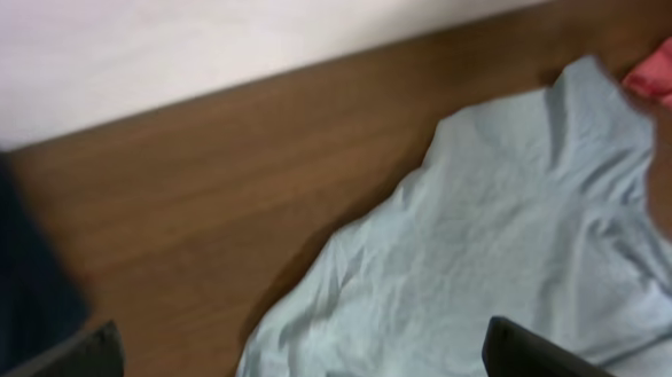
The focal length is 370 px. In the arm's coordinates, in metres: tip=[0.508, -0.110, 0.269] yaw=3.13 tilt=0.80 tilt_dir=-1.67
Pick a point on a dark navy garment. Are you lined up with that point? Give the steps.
Dark navy garment: at (13, 309)
Going straight down, the gripper lands at: (277, 337)
Error right in the picture ≈ -0.225 m
Error up in the picture ≈ 0.018 m
Picture right, in the arm's axes = (cos(yaw), sin(yaw)) = (cos(3.13), sin(3.13)) = (-1.000, 0.012)
Picture up, in the arm's axes = (-sin(yaw), cos(yaw)) = (-0.012, -1.000)
Move = error right × picture right + error up × picture up = -0.225 × (-1.000, 0.012) + 0.018 × (-0.012, -1.000) = (0.225, -0.021) m
Target = tip + move = (0.508, -0.110) + (0.225, -0.021) = (0.733, -0.131) m
Length of the move = √(0.225² + (-0.021)²) = 0.226 m
Lined up (within 0.02 m)? 0.226 ≥ 0.02, so no
